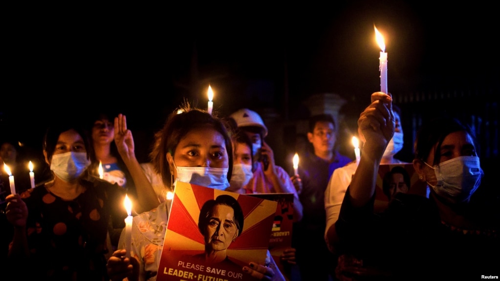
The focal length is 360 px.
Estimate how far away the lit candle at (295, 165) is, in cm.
465.6
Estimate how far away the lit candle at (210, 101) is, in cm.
324.0
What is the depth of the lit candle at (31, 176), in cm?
349.3
